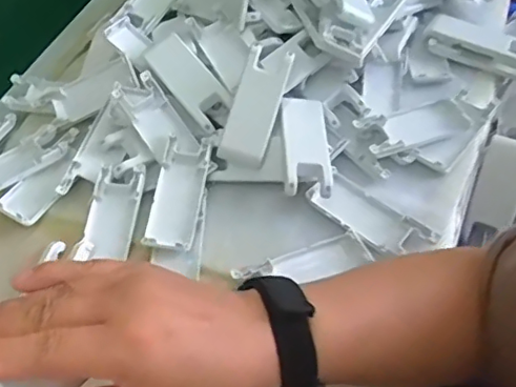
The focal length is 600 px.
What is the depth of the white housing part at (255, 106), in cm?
52.5
